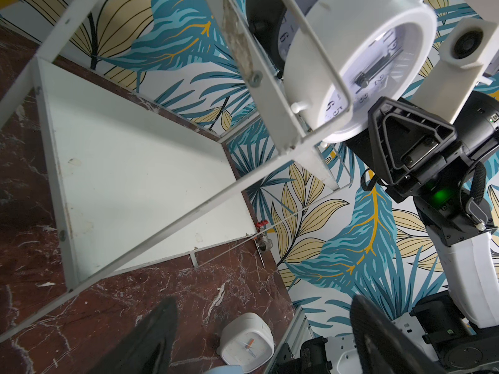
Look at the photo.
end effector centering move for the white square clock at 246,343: left by 1.3 inches, then down by 13.5 inches
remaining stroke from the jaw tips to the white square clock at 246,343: 6.6 inches
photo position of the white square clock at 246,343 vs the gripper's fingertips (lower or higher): lower
